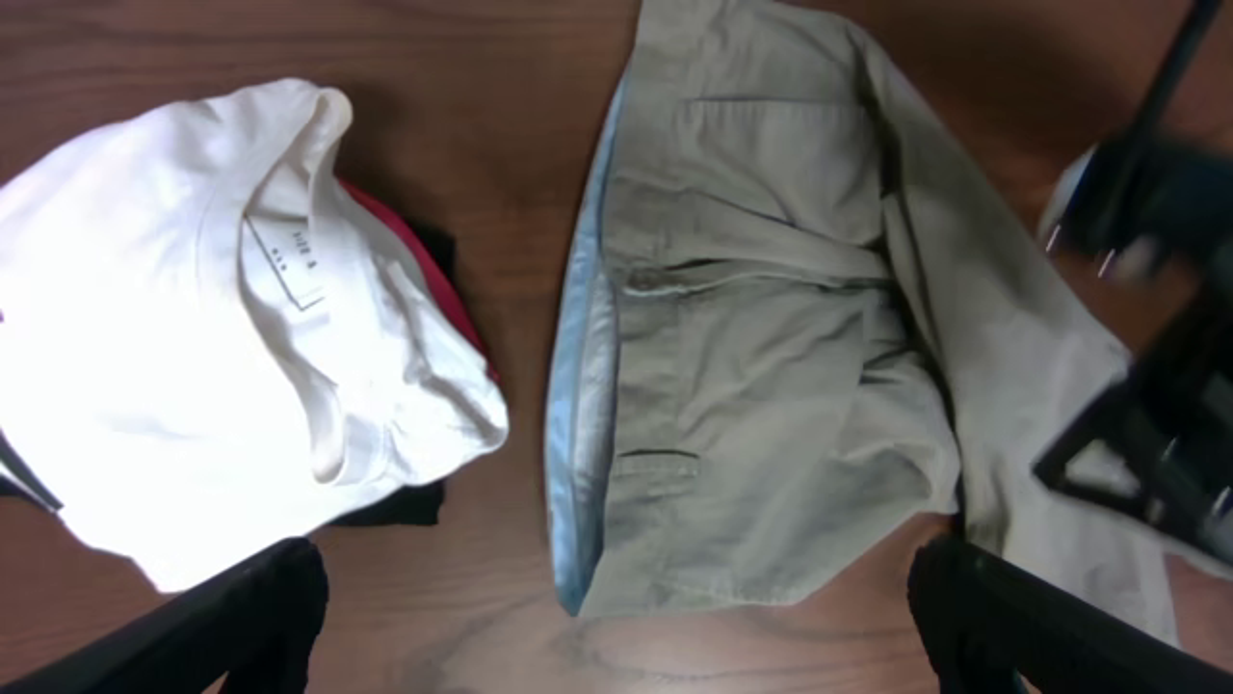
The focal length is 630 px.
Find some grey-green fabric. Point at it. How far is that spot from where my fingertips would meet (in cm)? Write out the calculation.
Where the fingertips would meet: pixel (613, 569), depth ~ 9.5 cm
Grey-green fabric: pixel (829, 270), depth ~ 43.8 cm
Forward = object depth - fingertip depth = 43.8 - 9.5 = 34.3 cm
Right of the fingertips ~ 14.7 cm
Down from the fingertips ~ -8.7 cm
Distance = sqrt(forward**2 + right**2 + down**2) = sqrt(34.3**2 + 14.7**2 + (-8.7)**2) = 38.3 cm
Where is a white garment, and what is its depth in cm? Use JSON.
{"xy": [245, 384], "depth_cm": 26.3}
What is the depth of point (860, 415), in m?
0.422
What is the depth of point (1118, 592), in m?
0.411
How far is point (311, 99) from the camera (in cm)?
30.2
